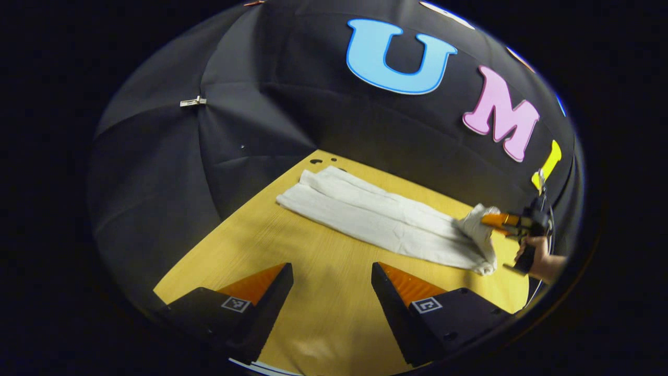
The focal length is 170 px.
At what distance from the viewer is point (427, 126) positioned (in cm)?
42.8

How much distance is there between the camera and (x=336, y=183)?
1.614 ft

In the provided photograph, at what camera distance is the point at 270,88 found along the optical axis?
18.32 inches

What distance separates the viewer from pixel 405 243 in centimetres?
35.0

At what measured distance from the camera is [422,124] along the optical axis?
429mm

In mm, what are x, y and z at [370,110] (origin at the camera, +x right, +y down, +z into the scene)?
(116, -293, 462)

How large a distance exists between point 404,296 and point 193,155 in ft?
2.252

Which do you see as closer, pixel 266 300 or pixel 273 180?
pixel 266 300

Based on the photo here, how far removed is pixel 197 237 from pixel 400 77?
1000 mm

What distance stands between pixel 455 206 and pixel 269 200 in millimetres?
671

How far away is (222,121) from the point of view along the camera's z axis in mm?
459

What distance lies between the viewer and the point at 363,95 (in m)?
0.427

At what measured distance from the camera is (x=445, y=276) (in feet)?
0.910

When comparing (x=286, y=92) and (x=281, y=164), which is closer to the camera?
(x=286, y=92)

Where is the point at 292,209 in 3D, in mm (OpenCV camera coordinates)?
(-94, 45, 366)

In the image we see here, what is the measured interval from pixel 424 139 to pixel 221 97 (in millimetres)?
728

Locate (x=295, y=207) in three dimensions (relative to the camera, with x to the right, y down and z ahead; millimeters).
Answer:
(-88, 40, 370)

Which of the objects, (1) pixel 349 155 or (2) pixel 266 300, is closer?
(2) pixel 266 300

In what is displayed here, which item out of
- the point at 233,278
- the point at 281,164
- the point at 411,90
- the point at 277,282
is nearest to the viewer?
the point at 277,282

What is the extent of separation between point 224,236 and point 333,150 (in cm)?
52.5

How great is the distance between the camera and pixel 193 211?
1.609 ft

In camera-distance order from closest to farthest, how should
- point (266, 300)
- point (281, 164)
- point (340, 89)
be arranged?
1. point (266, 300)
2. point (340, 89)
3. point (281, 164)

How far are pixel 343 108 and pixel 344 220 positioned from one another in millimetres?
401
